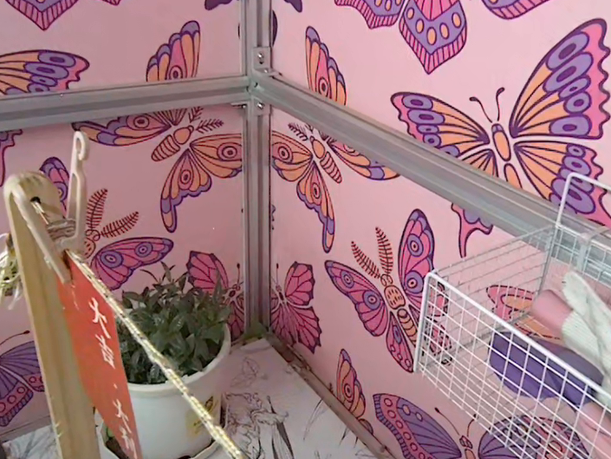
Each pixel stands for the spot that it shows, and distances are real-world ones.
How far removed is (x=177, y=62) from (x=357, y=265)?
0.344 metres

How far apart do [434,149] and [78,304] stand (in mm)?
394

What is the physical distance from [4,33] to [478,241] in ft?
1.831

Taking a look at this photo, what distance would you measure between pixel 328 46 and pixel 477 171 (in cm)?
27.5

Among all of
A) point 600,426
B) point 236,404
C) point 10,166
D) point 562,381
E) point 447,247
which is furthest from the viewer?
point 236,404

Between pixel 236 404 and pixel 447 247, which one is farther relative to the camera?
pixel 236 404

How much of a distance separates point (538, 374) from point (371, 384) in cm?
44.3

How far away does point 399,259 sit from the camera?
707 mm

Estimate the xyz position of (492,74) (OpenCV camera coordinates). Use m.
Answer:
(0.178, -0.134, 0.540)

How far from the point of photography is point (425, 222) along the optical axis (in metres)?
0.658

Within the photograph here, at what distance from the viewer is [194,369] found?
2.291ft

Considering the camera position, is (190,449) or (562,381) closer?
(562,381)

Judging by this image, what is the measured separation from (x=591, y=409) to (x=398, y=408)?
0.438m

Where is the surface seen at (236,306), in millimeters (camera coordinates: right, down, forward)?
(-113, 126, 1017)

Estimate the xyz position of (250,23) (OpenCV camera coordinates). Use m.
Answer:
(-0.070, -0.258, 0.826)

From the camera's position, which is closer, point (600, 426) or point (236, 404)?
point (600, 426)

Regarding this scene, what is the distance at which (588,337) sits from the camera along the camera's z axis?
405 mm

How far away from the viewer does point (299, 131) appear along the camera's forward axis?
0.827m

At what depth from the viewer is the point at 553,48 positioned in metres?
0.482

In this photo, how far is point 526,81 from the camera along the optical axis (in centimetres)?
51.0

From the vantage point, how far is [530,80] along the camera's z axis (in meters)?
0.508

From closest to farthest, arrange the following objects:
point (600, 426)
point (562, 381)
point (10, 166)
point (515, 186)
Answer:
point (600, 426)
point (562, 381)
point (515, 186)
point (10, 166)

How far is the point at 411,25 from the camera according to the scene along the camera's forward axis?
2.020 ft
